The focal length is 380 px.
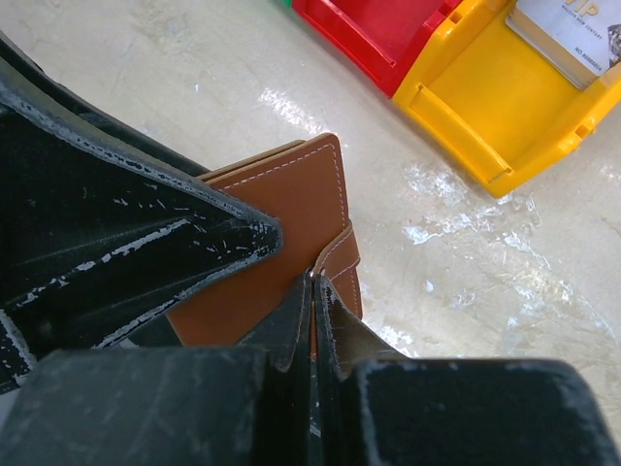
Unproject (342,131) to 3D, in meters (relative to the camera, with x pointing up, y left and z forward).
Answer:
(0.099, -0.022, 0.352)

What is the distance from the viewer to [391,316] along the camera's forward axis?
349 millimetres

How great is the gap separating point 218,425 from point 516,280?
34.8 centimetres

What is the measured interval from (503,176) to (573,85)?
109 millimetres

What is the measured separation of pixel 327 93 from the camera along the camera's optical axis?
13.91 inches

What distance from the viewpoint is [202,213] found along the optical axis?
112 mm

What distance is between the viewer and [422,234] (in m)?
0.342

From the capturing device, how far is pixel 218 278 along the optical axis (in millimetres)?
123

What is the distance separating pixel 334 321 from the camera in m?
0.096

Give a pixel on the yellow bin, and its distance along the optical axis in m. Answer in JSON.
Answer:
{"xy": [485, 107], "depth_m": 0.324}

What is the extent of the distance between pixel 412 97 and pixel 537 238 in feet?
0.525

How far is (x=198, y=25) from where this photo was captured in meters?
0.375

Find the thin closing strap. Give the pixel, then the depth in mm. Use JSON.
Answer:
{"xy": [342, 254], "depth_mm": 162}

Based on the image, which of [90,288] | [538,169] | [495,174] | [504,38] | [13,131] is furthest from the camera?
[504,38]

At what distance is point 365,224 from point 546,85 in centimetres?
19.1

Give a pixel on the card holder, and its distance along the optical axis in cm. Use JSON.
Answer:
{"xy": [281, 209], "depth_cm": 13.7}

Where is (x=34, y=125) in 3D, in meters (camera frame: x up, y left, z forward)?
(0.024, 0.060, 0.079)

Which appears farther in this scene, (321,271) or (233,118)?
(233,118)

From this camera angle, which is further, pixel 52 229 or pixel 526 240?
pixel 526 240

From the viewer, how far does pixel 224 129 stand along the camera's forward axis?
1.224 ft
